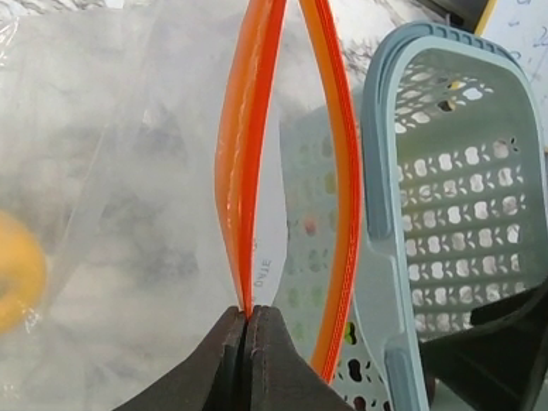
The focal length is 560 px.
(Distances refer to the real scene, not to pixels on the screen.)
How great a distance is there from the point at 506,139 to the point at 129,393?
0.329m

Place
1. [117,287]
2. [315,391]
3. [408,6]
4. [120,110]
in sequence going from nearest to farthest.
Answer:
[315,391]
[117,287]
[120,110]
[408,6]

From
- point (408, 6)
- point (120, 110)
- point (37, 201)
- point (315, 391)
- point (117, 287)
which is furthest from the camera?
point (408, 6)

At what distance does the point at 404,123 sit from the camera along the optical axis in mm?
455

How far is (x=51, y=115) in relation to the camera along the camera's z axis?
13.66 inches

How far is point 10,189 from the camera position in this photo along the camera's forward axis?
1.058 feet

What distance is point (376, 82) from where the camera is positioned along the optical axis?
29.0 cm

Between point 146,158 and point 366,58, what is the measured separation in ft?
0.940

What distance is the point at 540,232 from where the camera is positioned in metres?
0.409

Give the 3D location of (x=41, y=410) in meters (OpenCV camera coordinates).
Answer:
(-0.135, 0.118, 0.310)

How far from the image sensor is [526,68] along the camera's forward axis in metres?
0.669

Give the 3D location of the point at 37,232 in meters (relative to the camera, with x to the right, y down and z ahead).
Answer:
(-0.141, 0.016, 0.328)

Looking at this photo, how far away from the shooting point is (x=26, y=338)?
1.026ft

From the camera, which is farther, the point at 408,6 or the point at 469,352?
the point at 408,6

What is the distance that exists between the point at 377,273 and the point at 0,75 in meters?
0.246

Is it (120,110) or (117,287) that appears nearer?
(117,287)

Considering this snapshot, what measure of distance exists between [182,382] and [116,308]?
27.8cm

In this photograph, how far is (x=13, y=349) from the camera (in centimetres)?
30.7

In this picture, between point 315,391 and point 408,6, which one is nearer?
point 315,391

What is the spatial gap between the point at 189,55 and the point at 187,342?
20.5cm

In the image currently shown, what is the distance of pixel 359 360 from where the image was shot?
31.2 centimetres

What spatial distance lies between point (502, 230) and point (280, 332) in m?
0.356

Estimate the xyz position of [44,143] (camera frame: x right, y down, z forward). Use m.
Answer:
(-0.140, -0.037, 0.341)
